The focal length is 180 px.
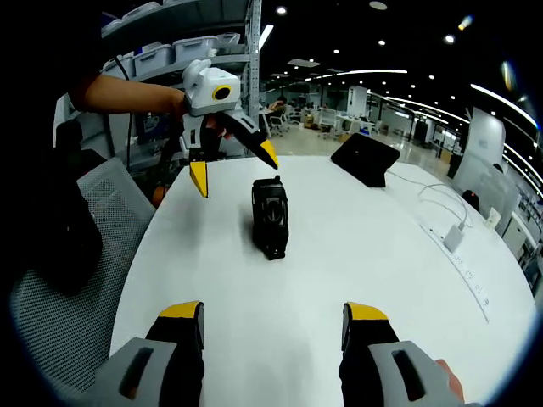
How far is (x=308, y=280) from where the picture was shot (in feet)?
0.720

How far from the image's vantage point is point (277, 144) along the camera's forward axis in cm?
334.4

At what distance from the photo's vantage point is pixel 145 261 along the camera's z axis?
8.89 inches

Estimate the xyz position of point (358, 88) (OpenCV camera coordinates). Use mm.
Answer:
(2564, -3861, 4002)

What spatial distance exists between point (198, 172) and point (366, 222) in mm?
308

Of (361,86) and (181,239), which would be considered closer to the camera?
(181,239)

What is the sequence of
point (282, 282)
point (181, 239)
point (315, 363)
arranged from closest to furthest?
point (315, 363)
point (282, 282)
point (181, 239)

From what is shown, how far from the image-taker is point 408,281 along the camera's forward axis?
0.204m

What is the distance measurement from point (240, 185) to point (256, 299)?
30.1cm

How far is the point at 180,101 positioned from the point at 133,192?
0.703ft

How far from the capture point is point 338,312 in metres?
0.180

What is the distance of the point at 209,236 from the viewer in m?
0.283

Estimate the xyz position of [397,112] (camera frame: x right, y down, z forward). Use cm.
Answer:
(379.7, -318.0, 387.1)

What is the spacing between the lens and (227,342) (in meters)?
0.149

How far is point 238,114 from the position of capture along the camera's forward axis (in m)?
0.249

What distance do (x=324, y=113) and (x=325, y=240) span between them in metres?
4.833

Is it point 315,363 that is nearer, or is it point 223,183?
point 315,363

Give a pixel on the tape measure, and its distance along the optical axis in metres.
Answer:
[271,213], 0.233 metres
